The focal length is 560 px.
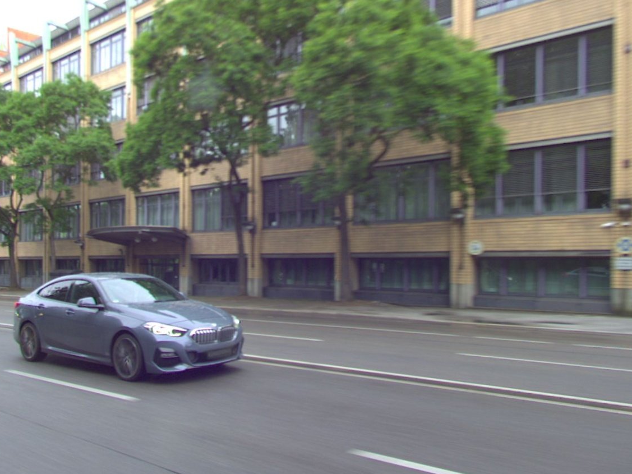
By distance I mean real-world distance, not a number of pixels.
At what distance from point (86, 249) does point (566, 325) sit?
35139 millimetres

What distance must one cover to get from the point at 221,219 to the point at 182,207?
10.7 feet

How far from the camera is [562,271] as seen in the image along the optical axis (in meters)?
23.8

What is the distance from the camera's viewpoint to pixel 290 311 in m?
20.3

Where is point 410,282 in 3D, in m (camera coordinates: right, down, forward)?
(4.38, 2.11, 27.25)

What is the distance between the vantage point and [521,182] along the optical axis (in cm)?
2418

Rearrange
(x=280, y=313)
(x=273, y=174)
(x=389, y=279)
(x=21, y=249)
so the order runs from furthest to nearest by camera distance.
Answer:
(x=21, y=249), (x=273, y=174), (x=389, y=279), (x=280, y=313)

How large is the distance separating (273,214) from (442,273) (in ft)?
32.3

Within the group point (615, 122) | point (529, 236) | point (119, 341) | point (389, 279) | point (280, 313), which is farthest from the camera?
point (389, 279)

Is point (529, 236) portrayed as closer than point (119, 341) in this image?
No

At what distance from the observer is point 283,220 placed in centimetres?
3140

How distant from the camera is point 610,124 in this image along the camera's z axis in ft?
72.3

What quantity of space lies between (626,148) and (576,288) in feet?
17.7

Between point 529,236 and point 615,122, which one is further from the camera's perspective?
point 529,236

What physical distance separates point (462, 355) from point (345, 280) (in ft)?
58.8

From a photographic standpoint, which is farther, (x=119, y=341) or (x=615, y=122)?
(x=615, y=122)

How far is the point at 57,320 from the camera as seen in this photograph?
806 cm

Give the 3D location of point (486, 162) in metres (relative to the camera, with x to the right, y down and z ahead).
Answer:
(5.65, -2.42, 19.88)

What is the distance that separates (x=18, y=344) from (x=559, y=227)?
20.0 meters

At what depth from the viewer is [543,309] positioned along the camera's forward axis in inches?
915

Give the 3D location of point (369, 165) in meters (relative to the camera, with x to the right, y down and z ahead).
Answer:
(1.74, -2.31, 19.34)

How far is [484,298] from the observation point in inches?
971

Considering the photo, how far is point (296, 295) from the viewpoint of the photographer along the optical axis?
3013cm
